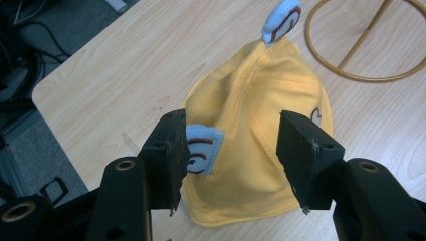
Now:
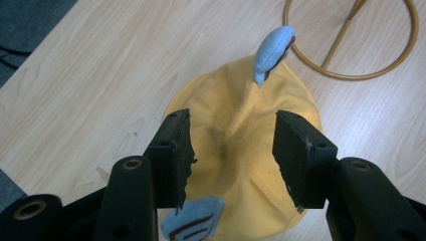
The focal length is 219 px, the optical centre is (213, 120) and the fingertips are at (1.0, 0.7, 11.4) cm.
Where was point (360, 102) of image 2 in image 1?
[373, 103]
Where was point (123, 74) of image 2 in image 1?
[159, 60]
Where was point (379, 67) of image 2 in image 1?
[396, 73]
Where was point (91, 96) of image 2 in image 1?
[130, 75]
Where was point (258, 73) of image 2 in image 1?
[266, 33]
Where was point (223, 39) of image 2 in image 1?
[249, 39]
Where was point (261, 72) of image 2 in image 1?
[269, 32]
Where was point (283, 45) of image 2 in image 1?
[288, 8]
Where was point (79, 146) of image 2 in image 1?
[112, 113]
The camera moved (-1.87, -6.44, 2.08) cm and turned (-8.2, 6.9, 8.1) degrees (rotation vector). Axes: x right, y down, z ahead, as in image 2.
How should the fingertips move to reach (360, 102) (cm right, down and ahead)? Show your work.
In image 1: (373, 103)
Lens distortion: small
With the camera's turn undone = (373, 103) rotated by (8.2, -6.9, -8.1) degrees = (334, 54)
Shift in y = 54 − 102 = -48 px
Pixels from centre = 54 − 120 = -66 px
Depth = (focal length × move down − pixels from centre × move ahead) / shift = (219 × (-6.44) − (-66) × 2.08) / (-48) = (-1410.36 − (-137.28)) / (-48) = -1273.08 / (-48) = 26.5 cm
Right of the camera ≈ 18.0 cm
Down from the camera ≈ -2.2 cm
From the fingertips = (right, down, depth) − fingertips = (18.0, -2.2, 26.5) − (1.0, 0.7, 11.4) = (17.0, -2.9, 15.1) cm
Is that point where the fingertips would close? no
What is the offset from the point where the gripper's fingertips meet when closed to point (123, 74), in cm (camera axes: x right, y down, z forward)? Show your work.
In image 1: (159, 60)
Lens distortion: small
With the camera's turn undone = (159, 60) rotated by (8.2, -6.9, -8.1) degrees = (115, 33)
Shift in y = 33 − 74 = -41 px
Pixels from centre = 33 − 120 = -87 px
Depth = (focal length × move down − pixels from centre × move ahead) / shift = (219 × (-6.44) − (-87) × 2.08) / (-41) = (-1410.36 − (-180.96)) / (-41) = -1229.4 / (-41) = 30.0 cm
Right of the camera = (x − centre x) × depth / focal length = (123 − 213) × 30.0 / 219 = -12.3 cm
Down from the camera = (y − centre y) × depth / focal length = (74 − 120) × 30.0 / 219 = -6.3 cm
From the fingertips = (right, down, depth) − fingertips = (-12.3, -6.3, 30.0) − (1.0, 0.7, 11.4) = (-13.3, -7.0, 18.6) cm
Is that point where the fingertips would close? no
